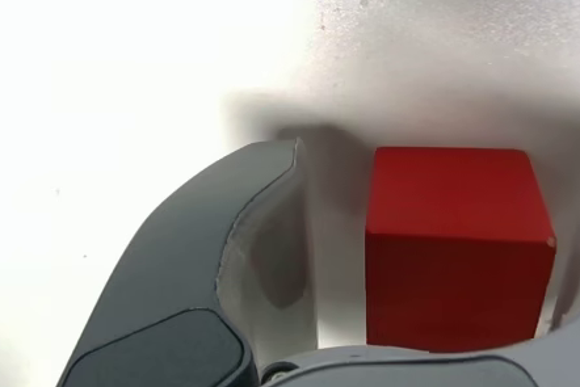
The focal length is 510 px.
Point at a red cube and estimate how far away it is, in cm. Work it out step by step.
Pixel: (458, 236)
Endpoints: (366, 249), (554, 249)
Span in the image = 554 - 366 = 188 px
Actual span ≈ 3.9 cm
Depth = focal length · actual span / span in the image = 510 · 3.9 / 188 = 10.6 cm
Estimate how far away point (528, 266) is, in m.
0.107
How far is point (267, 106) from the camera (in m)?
0.145
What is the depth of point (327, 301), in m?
0.185
